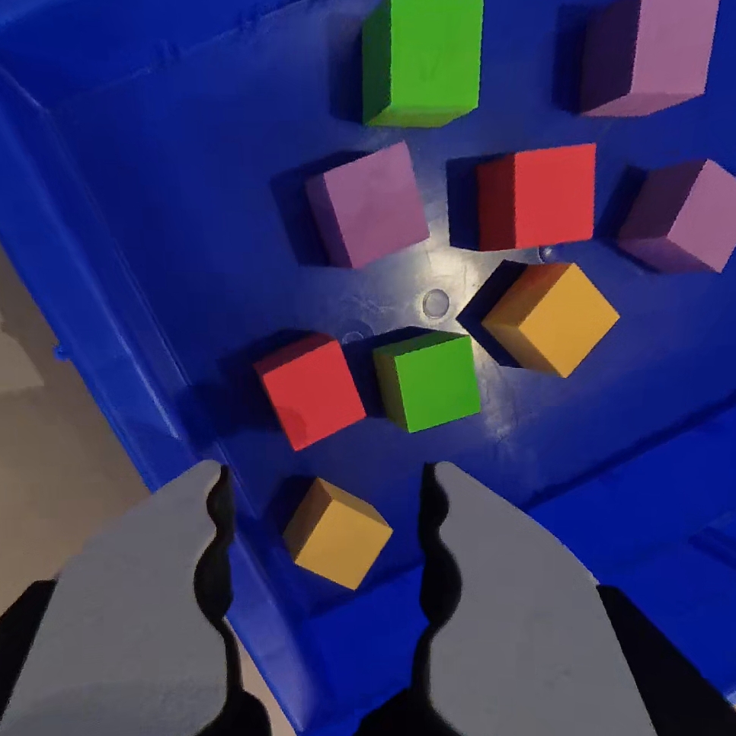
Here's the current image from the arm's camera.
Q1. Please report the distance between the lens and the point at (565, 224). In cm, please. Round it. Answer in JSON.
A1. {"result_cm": 20}

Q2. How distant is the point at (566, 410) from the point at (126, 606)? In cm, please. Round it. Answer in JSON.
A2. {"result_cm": 20}

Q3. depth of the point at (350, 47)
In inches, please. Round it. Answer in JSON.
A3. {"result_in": 8}

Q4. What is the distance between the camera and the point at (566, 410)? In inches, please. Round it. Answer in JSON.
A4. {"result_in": 10}

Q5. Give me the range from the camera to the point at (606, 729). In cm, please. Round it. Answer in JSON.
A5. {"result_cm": 7}

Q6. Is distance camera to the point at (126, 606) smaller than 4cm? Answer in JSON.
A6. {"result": false}

